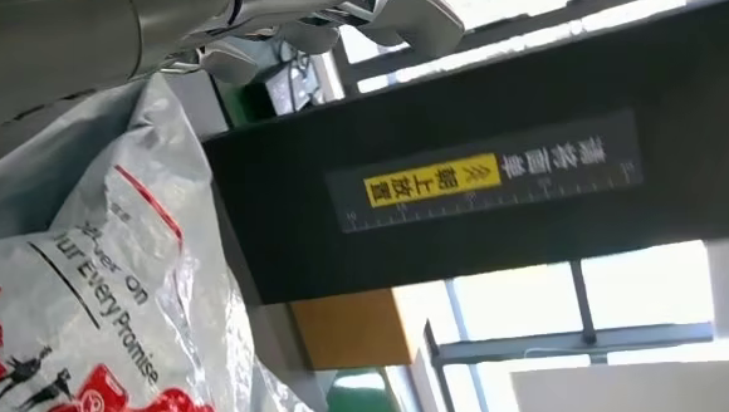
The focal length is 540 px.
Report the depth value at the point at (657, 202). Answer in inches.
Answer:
I'd say 13.8 in.
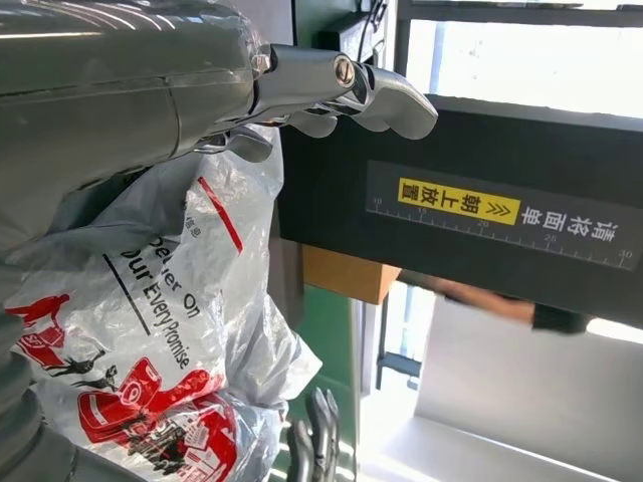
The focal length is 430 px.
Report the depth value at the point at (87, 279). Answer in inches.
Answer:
I'd say 5.4 in.
